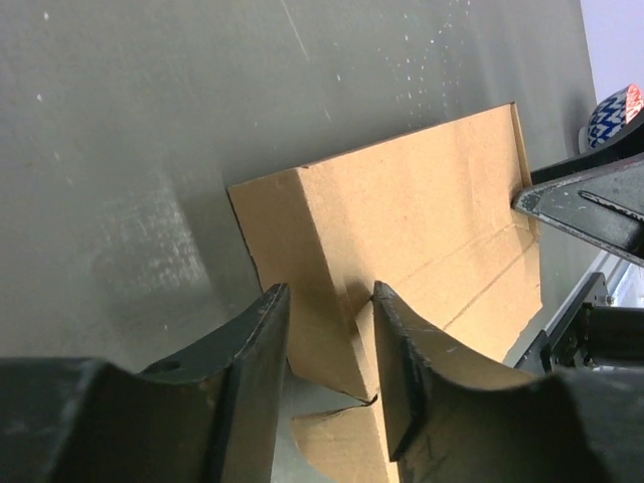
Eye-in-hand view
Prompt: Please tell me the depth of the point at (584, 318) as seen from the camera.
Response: 410 mm

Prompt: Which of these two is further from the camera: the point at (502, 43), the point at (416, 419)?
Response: The point at (502, 43)

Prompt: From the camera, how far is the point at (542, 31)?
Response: 423 mm

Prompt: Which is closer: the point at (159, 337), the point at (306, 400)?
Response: The point at (159, 337)

